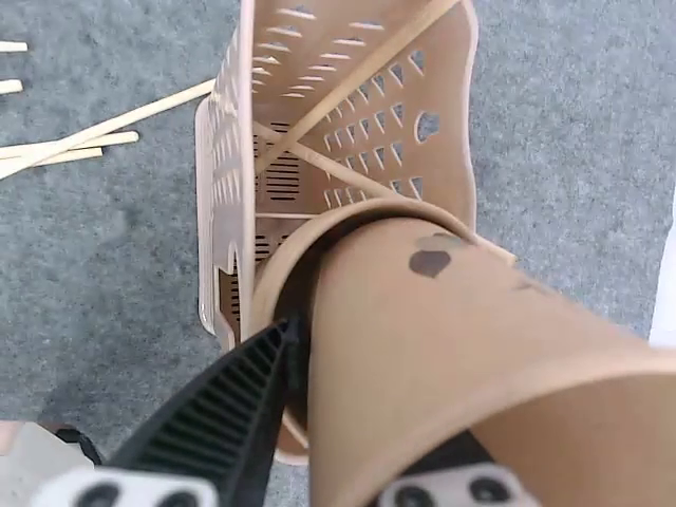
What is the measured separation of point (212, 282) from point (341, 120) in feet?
0.371

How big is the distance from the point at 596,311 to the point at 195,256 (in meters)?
0.324

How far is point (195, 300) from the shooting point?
0.911 feet

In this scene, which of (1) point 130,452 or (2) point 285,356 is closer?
(1) point 130,452

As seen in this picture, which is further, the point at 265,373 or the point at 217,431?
the point at 265,373

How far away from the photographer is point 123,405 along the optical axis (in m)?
0.266

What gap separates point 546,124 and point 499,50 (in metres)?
0.068

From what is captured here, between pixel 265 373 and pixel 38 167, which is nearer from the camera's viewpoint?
pixel 265 373

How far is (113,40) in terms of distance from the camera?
257 mm

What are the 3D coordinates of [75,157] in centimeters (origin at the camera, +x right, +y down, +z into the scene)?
(-14.2, -5.0, 25.0)

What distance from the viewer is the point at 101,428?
263 mm

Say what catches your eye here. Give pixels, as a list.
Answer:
- brown paper cup (454, 350)

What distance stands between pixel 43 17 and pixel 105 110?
5.4 cm

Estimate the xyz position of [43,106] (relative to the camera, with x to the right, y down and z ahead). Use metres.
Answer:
(-0.157, -0.077, 0.246)

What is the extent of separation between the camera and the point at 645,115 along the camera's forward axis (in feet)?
1.334

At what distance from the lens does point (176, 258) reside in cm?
27.3

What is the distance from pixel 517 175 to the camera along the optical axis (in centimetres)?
36.0

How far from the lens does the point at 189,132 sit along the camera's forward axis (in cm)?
27.2
